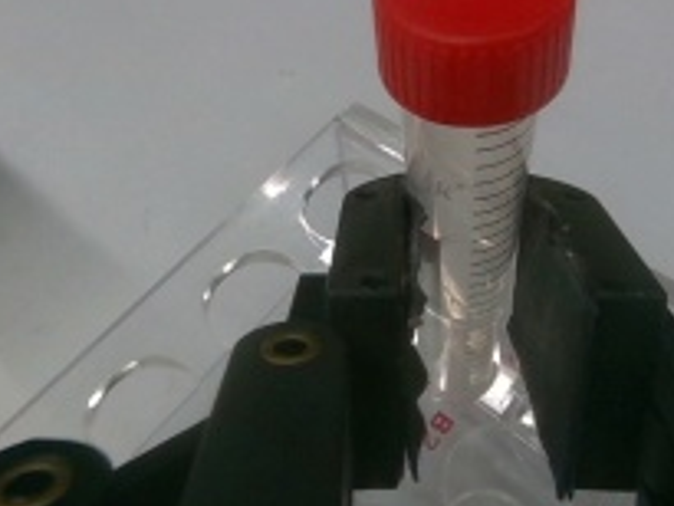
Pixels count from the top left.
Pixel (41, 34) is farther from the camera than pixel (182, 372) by 0.077 m.
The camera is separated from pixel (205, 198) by 0.220 m.
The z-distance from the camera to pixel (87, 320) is 0.203 m.
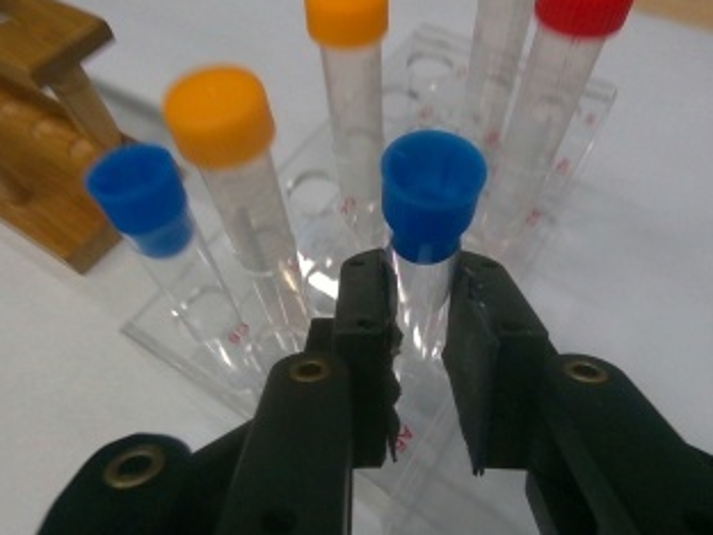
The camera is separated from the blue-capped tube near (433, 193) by 0.064 m.
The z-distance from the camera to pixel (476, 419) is 0.078 m.
